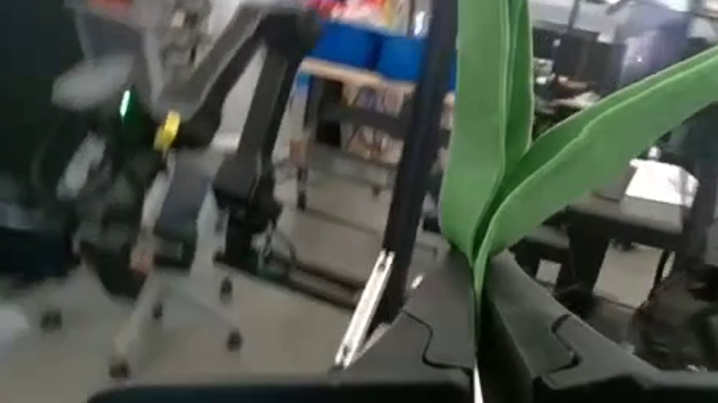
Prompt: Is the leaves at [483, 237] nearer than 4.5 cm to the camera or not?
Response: no

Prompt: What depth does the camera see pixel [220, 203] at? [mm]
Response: approx. 786 mm

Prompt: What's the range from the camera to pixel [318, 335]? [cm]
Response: approx. 213.1 cm

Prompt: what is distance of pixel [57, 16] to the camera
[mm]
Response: approx. 2656 mm

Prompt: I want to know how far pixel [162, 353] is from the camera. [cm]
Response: approx. 191.1 cm

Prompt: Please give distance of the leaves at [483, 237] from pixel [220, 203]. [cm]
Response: approx. 72.3 cm

